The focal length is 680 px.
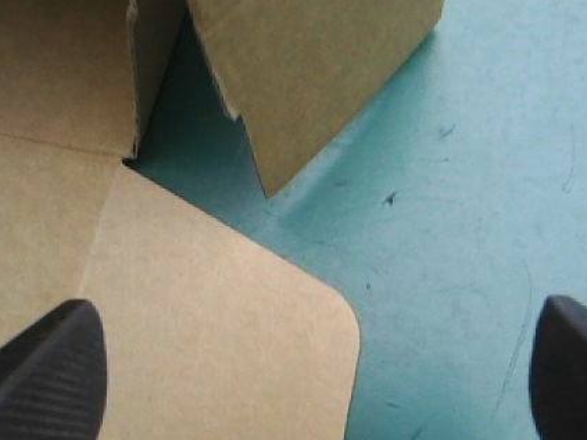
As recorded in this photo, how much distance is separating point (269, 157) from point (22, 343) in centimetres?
12.0

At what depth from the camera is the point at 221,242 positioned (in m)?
0.249

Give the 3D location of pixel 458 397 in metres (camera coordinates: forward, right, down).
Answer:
(0.230, 0.054, 0.058)

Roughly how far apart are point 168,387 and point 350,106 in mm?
115

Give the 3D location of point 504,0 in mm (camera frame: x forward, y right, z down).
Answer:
(262, 83, -86)

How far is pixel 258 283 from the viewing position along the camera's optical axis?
24.5cm

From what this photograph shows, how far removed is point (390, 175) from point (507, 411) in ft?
0.287

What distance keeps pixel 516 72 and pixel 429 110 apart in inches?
1.43

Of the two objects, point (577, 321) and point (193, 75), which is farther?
point (193, 75)

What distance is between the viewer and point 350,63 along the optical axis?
21.3cm

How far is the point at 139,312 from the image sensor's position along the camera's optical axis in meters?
0.246

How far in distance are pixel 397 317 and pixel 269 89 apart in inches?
3.86

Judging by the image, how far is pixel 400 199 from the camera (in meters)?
0.247

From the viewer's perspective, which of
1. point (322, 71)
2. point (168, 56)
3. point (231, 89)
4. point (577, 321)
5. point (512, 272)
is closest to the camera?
point (577, 321)

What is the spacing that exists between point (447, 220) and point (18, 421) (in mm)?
178

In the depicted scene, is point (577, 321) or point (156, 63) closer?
point (577, 321)

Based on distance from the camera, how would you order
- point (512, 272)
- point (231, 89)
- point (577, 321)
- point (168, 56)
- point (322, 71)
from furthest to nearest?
point (168, 56), point (512, 272), point (322, 71), point (231, 89), point (577, 321)

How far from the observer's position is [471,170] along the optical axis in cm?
24.8

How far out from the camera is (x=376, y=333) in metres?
0.237

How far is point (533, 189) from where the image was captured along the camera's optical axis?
0.244m

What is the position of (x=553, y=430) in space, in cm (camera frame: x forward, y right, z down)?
(11.5, 4.2, 3.4)

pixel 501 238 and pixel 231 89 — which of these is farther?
pixel 501 238

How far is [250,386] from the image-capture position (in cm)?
23.7
